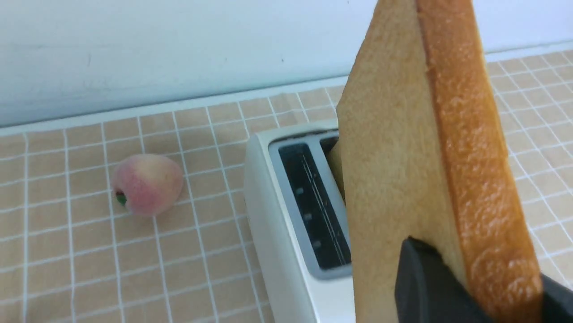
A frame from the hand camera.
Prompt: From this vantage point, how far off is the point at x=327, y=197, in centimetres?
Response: 35.4 centimetres

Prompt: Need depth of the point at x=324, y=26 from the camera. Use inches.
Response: 22.0 inches

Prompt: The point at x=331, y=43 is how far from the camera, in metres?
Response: 0.596 metres

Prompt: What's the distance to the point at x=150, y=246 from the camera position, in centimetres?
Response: 46.5 centimetres

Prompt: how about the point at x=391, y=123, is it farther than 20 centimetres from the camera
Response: No

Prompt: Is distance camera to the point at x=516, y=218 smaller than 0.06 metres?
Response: No

